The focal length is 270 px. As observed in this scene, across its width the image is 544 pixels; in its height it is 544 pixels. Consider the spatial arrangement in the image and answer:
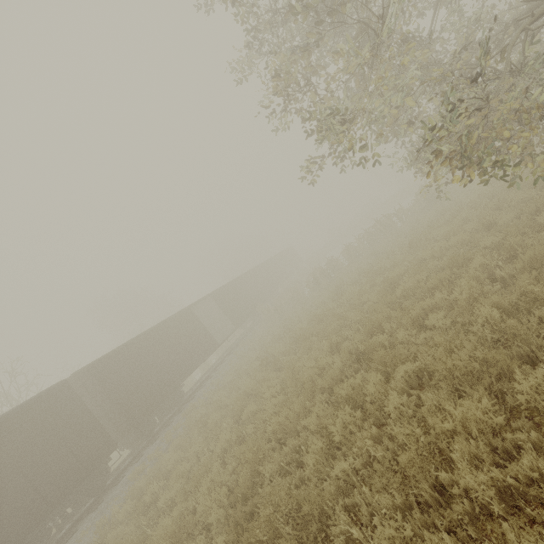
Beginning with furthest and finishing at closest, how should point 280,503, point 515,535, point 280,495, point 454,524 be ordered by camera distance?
point 280,495 > point 280,503 > point 454,524 > point 515,535

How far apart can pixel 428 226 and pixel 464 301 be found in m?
9.75

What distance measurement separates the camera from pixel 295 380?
874 centimetres

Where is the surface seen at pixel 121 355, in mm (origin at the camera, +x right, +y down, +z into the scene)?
(-7718, 4307, 13992)

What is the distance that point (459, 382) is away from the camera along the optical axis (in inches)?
165

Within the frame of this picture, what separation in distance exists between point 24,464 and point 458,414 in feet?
43.3

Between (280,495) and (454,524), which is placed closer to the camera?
(454,524)

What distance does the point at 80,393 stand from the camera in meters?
13.2

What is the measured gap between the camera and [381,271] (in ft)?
41.4

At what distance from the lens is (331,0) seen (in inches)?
336

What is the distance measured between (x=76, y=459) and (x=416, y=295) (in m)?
13.5

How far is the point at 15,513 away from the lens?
855 centimetres

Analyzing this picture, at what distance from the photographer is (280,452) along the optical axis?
577cm

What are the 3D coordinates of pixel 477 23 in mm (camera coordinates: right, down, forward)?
(6161, -7462, 8164)

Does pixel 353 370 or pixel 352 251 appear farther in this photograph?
pixel 352 251

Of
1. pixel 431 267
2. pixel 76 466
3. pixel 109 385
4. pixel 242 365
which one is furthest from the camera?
pixel 242 365

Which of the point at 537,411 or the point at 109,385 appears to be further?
the point at 109,385

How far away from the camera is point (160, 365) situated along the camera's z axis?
1527 cm

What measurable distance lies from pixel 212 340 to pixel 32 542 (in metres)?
11.8

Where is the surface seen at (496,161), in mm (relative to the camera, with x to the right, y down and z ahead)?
(3971, -1959, 4805)
